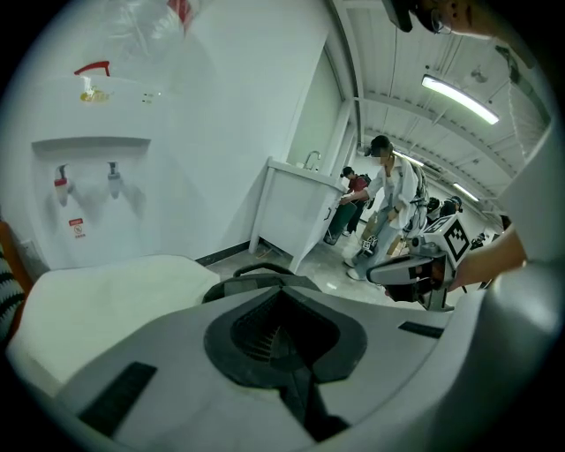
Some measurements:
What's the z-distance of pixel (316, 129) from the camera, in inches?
61
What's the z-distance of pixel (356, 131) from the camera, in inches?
109
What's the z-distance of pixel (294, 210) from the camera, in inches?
36
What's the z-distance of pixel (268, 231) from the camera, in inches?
42
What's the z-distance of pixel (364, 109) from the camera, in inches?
83
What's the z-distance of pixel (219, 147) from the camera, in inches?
23
